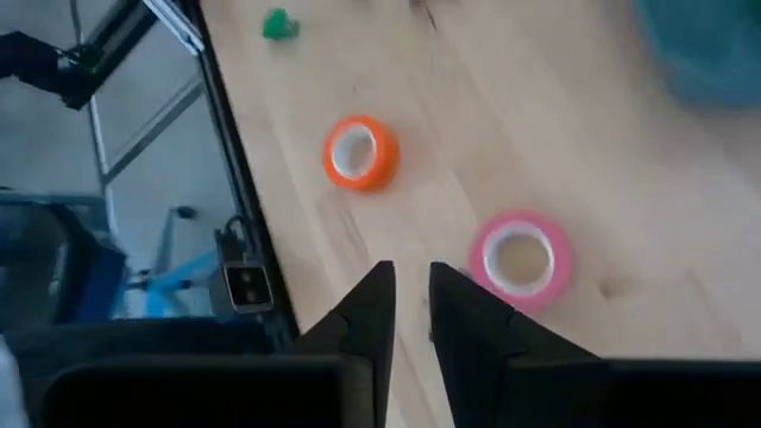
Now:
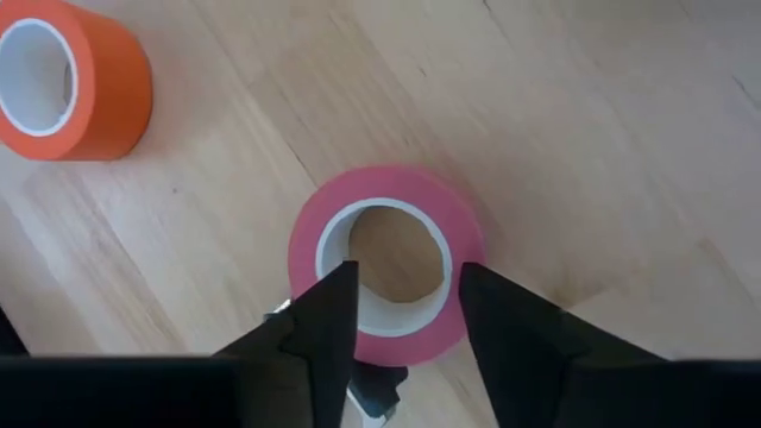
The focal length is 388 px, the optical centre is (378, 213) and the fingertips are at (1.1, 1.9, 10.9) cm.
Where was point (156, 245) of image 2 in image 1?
[381, 238]
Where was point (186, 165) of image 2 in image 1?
[408, 200]
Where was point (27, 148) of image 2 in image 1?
[340, 183]
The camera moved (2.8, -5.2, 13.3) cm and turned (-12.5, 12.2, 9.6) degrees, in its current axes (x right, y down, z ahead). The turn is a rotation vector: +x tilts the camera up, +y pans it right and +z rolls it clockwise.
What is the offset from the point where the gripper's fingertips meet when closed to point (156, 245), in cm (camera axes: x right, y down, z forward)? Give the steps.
Same point in image 1: (381, 238)
Lens distortion: small
With the camera's turn undone = (381, 238) rotated by (12.5, -12.2, -9.6) degrees = (294, 159)
Shift in x = 294 - 156 = 138 px
Pixels from centre = 294 - 378 = -84 px
Depth = (focal length * move right - pixels from centre * move ahead) / shift = (388 * 2.8 - (-84) * 13.3) / 138 = (1086.4 - (-1117.2)) / 138 = 2203.6 / 138 = 16.0 cm
Right of the camera = (x - centre x) * depth / focal length = (156 - 378) * 16.0 / 388 = -9.2 cm
Down from the camera = (y - centre y) * depth / focal length = (245 - 213) * 16.0 / 388 = 1.3 cm
From the fingertips = (right, down, depth) - fingertips = (-9.2, 1.3, 16.0) - (1.1, 1.9, 10.9) = (-10.3, -0.6, 5.1) cm
If I closed now, would that point be between the fingertips? no
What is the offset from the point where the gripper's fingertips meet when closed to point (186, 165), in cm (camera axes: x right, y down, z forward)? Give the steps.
Same point in image 1: (408, 200)
Lens distortion: small
With the camera's turn undone = (408, 200) rotated by (12.5, -12.2, -9.6) degrees = (315, 115)
Shift in x = 315 - 186 = 129 px
Pixels from centre = 315 - 378 = -63 px
Depth = (focal length * move right - pixels from centre * move ahead) / shift = (388 * 2.8 - (-63) * 13.3) / 129 = (1086.4 - (-837.9)) / 129 = 1924.3 / 129 = 14.9 cm
Right of the camera = (x - centre x) * depth / focal length = (186 - 378) * 14.9 / 388 = -7.4 cm
Down from the camera = (y - centre y) * depth / focal length = (165 - 213) * 14.9 / 388 = -1.8 cm
From the fingertips = (right, down, depth) - fingertips = (-7.4, -1.8, 14.9) - (1.1, 1.9, 10.9) = (-8.5, -3.7, 4.0) cm
If I closed now, would that point be between the fingertips? no
